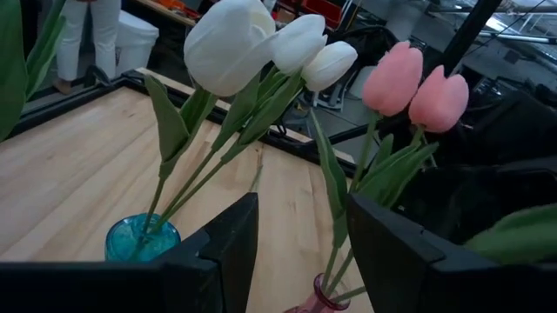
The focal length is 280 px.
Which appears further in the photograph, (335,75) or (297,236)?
(297,236)

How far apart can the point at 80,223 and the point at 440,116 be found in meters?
0.409

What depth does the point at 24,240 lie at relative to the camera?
308 mm

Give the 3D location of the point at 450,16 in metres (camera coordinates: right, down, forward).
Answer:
(2.985, -2.497, 4.891)

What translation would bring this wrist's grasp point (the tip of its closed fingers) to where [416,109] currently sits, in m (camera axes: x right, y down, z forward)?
(0.076, -0.051, 0.067)

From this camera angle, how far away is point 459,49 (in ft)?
2.198

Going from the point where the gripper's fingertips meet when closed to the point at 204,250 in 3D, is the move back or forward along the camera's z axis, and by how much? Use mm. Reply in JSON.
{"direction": "back", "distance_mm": 47}

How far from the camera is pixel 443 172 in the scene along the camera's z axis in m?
0.212

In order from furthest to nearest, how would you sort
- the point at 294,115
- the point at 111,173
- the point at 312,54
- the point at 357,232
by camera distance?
the point at 294,115 → the point at 111,173 → the point at 312,54 → the point at 357,232

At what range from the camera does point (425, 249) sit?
0.063 m

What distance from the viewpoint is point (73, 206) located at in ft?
1.207

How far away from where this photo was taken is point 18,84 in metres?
0.155

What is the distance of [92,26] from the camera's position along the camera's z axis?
1.910m

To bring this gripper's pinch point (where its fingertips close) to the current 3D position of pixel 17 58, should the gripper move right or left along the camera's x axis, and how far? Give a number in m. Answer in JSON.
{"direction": "left", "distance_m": 0.148}

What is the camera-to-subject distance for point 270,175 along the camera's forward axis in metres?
0.654

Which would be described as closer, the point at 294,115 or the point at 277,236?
the point at 277,236

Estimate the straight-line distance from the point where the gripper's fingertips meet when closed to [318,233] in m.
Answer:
0.459

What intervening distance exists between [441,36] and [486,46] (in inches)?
29.84

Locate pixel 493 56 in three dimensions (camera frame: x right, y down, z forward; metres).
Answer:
(3.745, -1.792, 4.884)

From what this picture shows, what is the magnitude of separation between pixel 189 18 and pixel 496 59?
522.4 cm

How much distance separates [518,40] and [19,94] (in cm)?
649.3

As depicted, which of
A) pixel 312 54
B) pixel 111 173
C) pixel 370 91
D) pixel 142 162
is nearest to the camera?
pixel 370 91

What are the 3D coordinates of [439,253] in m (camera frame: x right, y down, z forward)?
(0.035, 0.021, 0.061)

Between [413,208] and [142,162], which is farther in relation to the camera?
[142,162]

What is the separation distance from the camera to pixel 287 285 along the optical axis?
0.411 metres

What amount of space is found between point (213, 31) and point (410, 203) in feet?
0.612

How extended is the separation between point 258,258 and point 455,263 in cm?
40.3
